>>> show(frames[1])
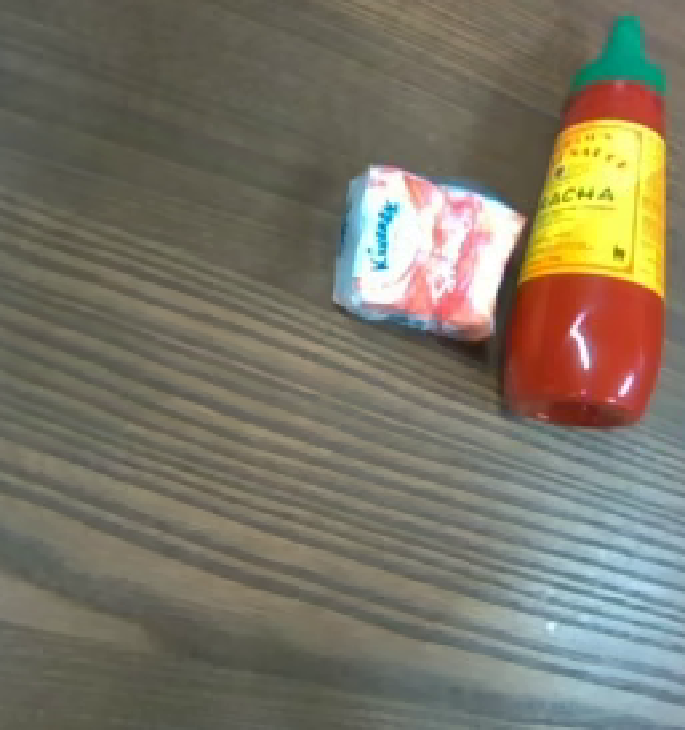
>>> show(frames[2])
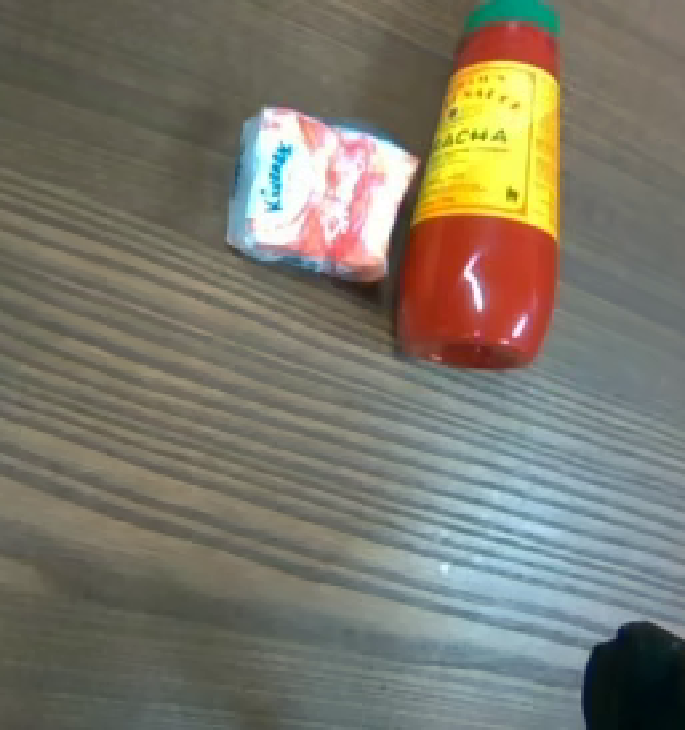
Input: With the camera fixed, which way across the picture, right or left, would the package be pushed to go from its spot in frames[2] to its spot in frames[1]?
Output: Right.
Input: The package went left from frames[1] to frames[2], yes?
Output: Yes.
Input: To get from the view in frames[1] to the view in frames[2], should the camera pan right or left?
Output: Right.
